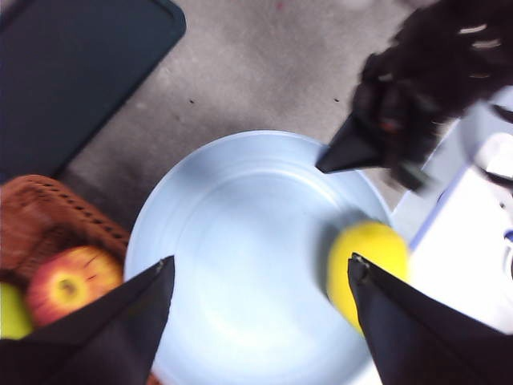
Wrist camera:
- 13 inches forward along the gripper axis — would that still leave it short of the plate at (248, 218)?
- nope
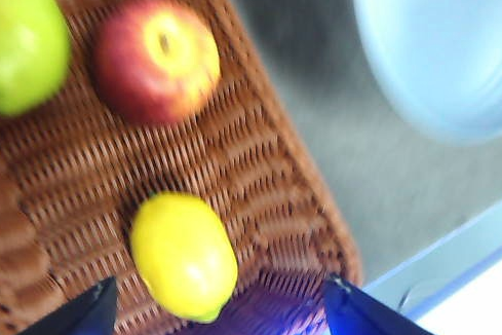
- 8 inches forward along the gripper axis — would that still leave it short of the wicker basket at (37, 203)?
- nope
